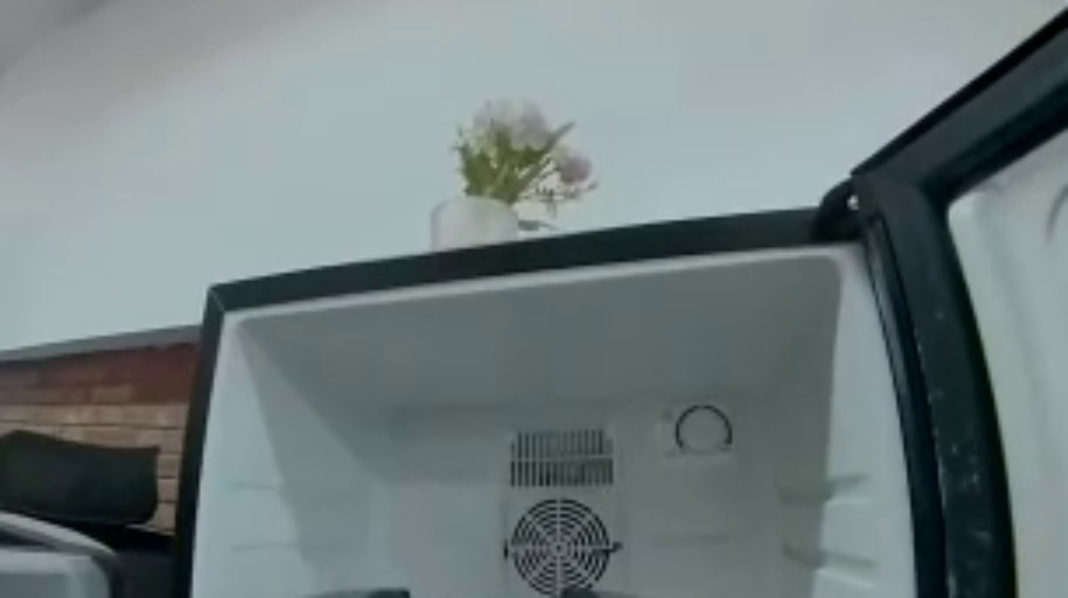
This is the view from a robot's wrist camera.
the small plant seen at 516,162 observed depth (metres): 0.55
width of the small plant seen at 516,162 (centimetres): 13
